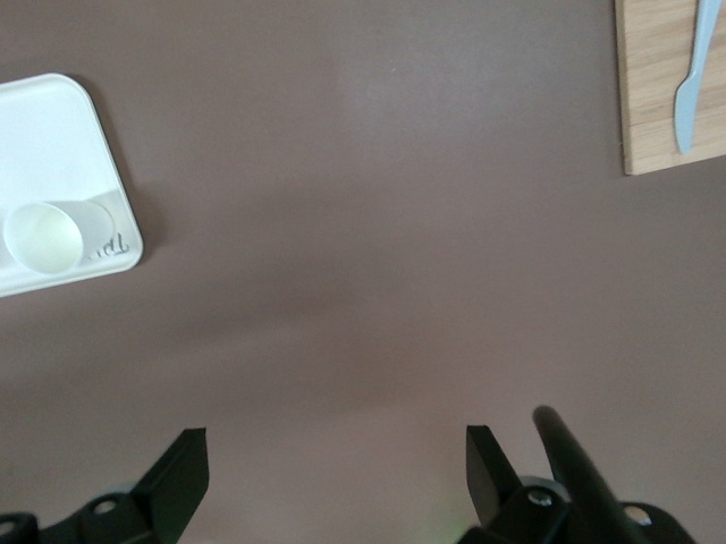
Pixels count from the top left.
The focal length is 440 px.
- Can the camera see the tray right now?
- Yep
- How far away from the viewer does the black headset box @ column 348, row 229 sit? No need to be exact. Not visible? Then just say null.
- null
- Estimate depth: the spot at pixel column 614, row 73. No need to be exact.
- 476 millimeters
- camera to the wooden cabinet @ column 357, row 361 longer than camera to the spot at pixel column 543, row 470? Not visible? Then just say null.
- null
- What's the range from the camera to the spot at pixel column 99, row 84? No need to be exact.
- 469 millimeters
